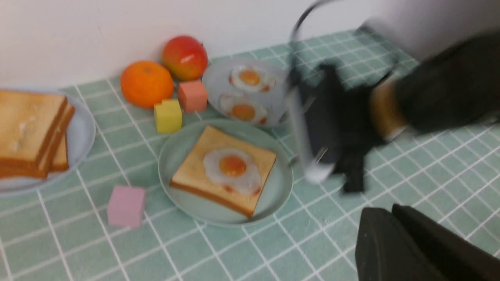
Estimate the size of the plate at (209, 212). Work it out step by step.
Physical size ≈ 18.8 cm
Edges: (162, 184), (287, 160)
Apparent size = sqrt((287 - 162)^2 + (184 - 160)^2) = 127 px
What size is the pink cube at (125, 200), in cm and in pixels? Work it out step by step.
Physical size ≈ 4.7 cm
Edges: (124, 226), (127, 186)
Apparent size = sqrt((127 - 124)^2 + (226 - 186)^2) = 40 px
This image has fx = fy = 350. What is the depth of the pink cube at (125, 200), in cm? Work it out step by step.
Depth = focal length * physical size / apparent size = 350 * 4.7 / 40 = 41.1 cm
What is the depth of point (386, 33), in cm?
93.0
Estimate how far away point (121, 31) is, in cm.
53.6
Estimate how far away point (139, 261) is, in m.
0.394
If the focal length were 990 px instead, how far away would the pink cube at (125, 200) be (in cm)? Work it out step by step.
Depth = focal length * physical size / apparent size = 990 * 4.7 / 40 = 116.3 cm
